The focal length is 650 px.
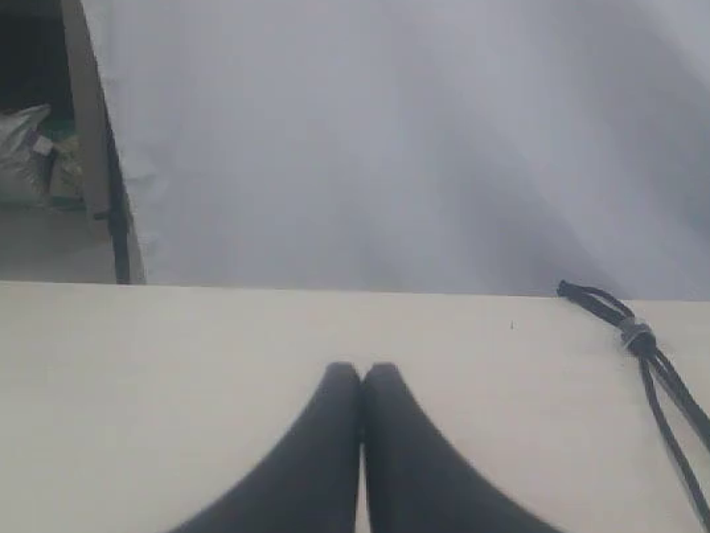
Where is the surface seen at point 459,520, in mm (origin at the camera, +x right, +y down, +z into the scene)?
(10, 25, 66)

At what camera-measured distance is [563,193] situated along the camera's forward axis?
0.88 m

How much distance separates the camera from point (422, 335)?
2.046 feet

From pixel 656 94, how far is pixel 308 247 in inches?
19.76

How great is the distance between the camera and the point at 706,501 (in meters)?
0.42

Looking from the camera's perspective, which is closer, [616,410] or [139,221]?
[616,410]

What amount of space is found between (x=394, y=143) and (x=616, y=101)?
0.29 metres

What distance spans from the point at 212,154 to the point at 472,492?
864 mm

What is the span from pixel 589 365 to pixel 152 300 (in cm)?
42.9

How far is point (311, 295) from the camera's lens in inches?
27.67

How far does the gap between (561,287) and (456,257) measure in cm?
19.6

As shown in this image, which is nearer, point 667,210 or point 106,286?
point 106,286

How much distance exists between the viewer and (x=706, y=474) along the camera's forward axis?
1.455 ft

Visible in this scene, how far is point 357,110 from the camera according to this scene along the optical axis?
0.85 m

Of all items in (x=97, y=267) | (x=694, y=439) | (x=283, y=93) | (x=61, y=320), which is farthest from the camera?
(x=97, y=267)

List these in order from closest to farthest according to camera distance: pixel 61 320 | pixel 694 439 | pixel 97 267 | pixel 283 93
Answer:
pixel 694 439 → pixel 61 320 → pixel 283 93 → pixel 97 267

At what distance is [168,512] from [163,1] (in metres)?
0.67

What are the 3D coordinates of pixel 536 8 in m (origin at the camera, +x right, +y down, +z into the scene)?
(0.225, -0.321, 0.803)

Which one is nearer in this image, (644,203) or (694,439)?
(694,439)

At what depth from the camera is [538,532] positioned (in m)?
0.06

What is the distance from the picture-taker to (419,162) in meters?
0.87

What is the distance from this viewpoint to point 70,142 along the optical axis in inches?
98.49

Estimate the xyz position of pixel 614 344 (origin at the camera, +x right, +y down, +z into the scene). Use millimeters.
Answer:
(250, 75, 630)
